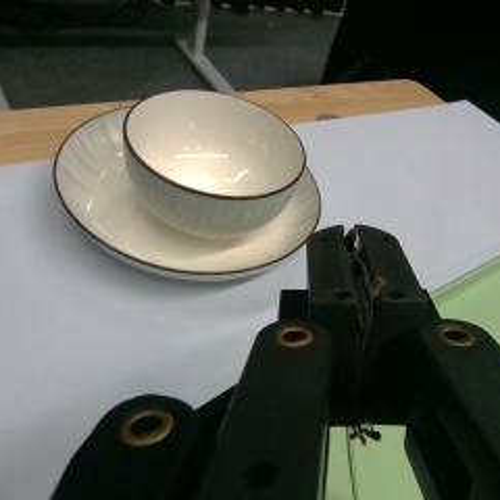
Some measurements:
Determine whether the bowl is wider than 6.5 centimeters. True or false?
True.
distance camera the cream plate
Along the camera's viewing axis, the cream plate is 29.3 centimeters out.
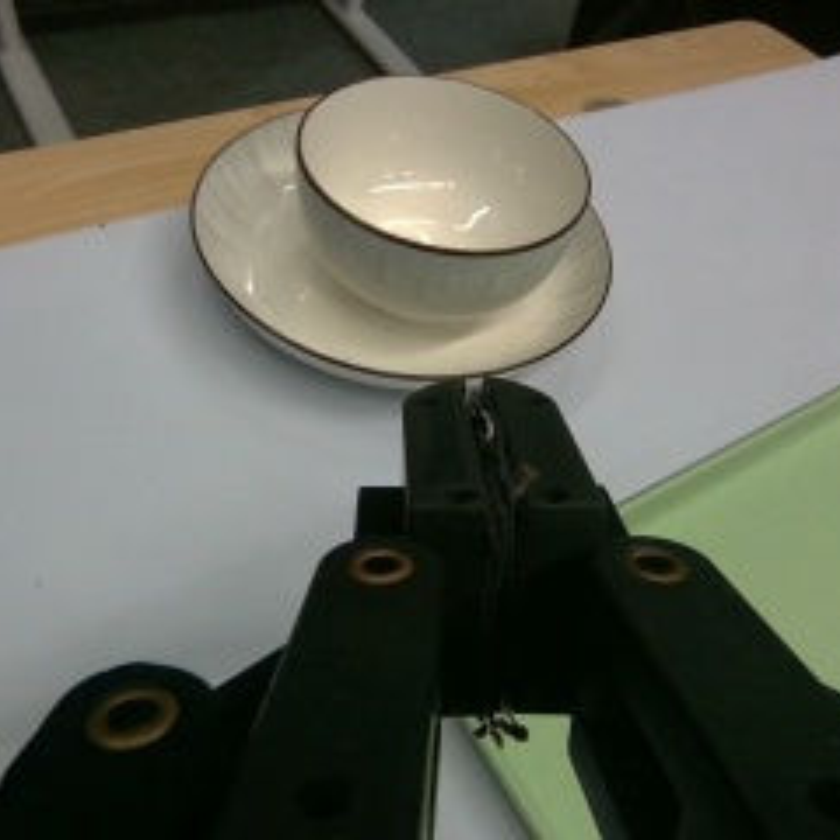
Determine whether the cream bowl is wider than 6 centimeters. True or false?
True.
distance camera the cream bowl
Along the camera's viewing axis, the cream bowl is 33.1 centimeters out.
